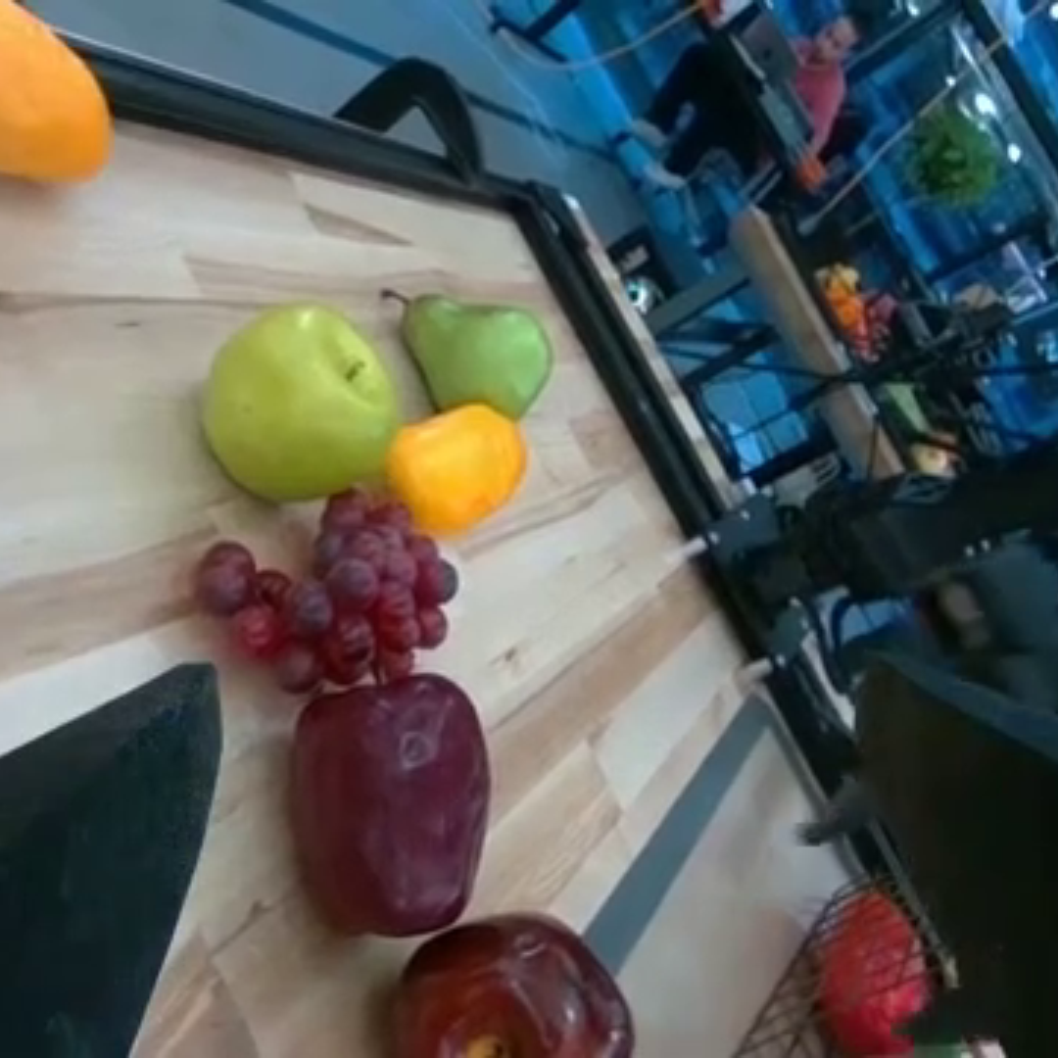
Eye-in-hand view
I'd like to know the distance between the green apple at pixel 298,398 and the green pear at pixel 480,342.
7.1 in
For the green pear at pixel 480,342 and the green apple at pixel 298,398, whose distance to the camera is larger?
The green pear
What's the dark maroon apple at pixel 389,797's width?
2.5 in
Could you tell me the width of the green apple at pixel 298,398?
2.9 in
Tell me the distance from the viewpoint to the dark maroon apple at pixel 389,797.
11.8 in
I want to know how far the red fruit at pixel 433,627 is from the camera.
14.7 in
